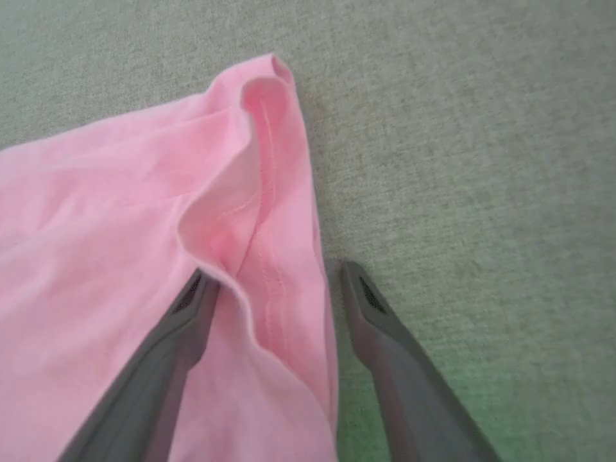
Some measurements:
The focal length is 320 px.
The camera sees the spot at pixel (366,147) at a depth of 0.106 m.
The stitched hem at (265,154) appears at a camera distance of 0.104 m.
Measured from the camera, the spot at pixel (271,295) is 0.095 m away.
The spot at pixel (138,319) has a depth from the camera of 0.096 m.
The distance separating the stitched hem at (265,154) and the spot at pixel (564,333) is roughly 0.098 m.
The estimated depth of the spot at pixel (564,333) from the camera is 0.087 m.
